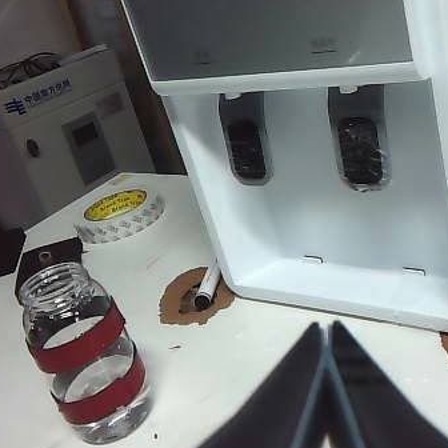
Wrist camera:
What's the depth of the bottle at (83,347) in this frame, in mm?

411

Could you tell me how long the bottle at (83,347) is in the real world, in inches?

5.4

